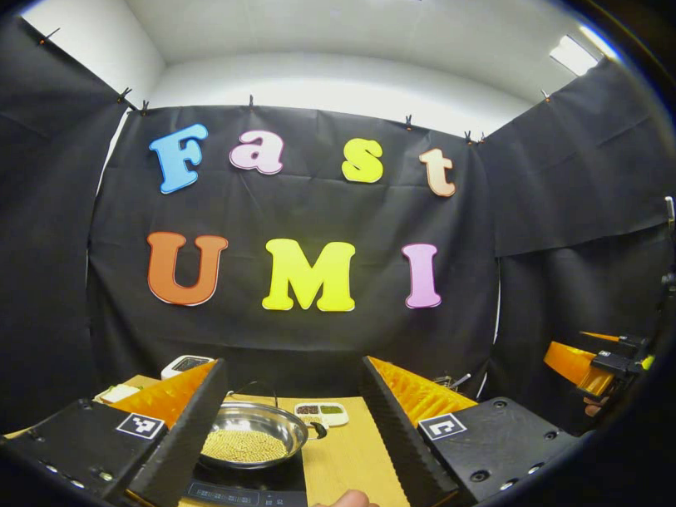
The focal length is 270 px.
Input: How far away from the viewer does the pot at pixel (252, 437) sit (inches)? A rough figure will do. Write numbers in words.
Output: Eighteen inches
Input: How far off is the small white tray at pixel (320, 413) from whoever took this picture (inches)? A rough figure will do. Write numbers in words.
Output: Twenty-six inches
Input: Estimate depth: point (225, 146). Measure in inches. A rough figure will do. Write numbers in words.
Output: Thirty-eight inches
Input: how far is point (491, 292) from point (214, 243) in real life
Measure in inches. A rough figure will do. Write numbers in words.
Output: Forty-seven inches
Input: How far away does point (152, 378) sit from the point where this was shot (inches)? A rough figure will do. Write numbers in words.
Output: Twenty-eight inches
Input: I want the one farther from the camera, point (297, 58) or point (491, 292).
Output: Point (297, 58)
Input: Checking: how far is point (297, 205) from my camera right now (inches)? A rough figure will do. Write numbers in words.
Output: Thirty-nine inches
